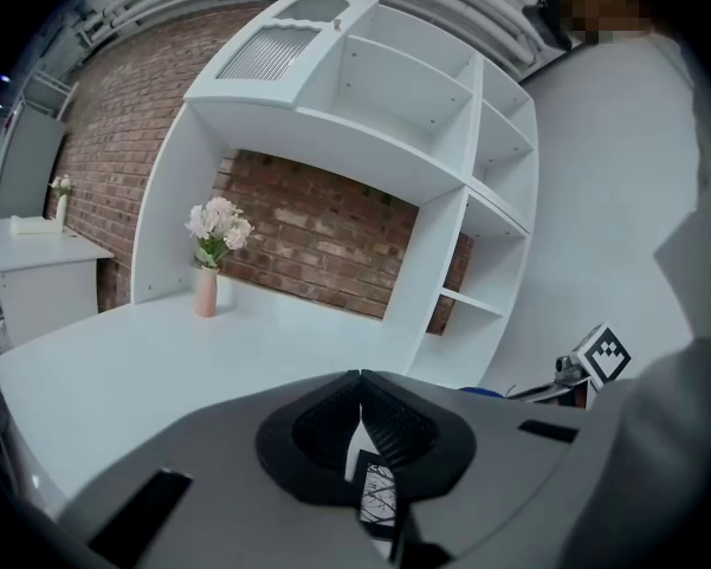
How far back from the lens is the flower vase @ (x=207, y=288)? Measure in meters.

Depth: 0.382 m.

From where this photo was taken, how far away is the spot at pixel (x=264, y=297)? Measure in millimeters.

I'd say 537 mm.

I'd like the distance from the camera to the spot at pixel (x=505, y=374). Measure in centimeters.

Looks like 57.7 cm.

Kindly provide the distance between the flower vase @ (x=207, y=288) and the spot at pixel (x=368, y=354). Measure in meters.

Looks like 0.483 m.

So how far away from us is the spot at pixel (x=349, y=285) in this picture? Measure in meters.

Estimated at 0.660 m.

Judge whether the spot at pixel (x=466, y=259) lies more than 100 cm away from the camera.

No.

